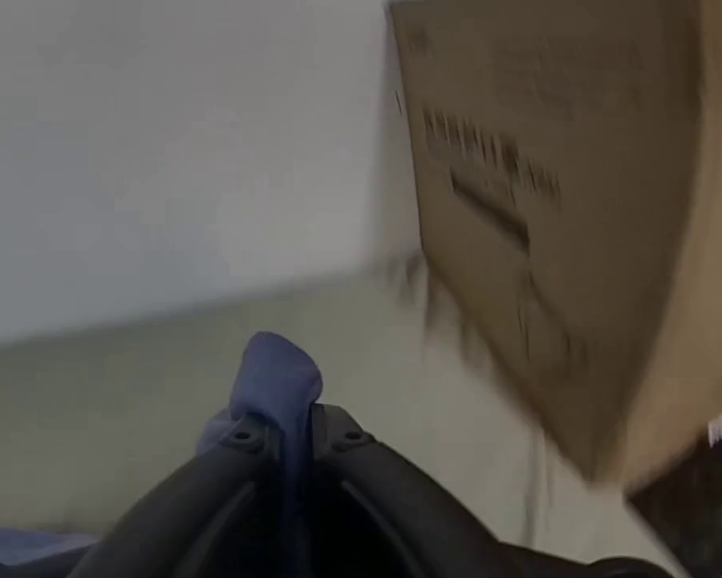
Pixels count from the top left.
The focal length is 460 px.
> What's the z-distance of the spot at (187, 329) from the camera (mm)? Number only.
786
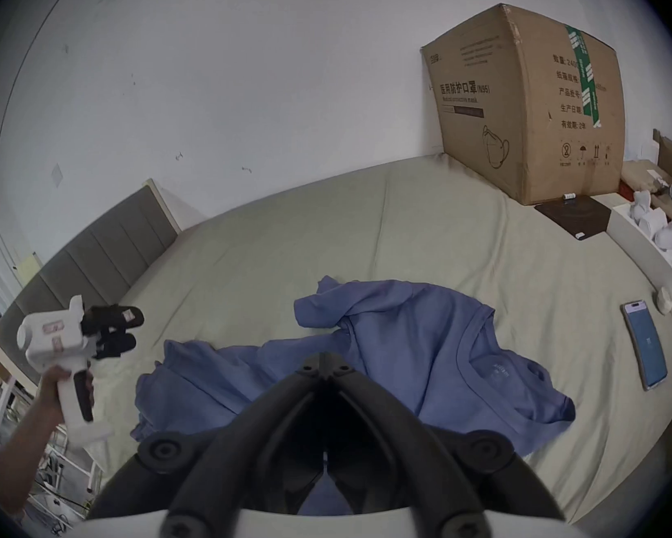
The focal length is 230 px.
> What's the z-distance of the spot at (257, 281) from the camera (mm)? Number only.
508
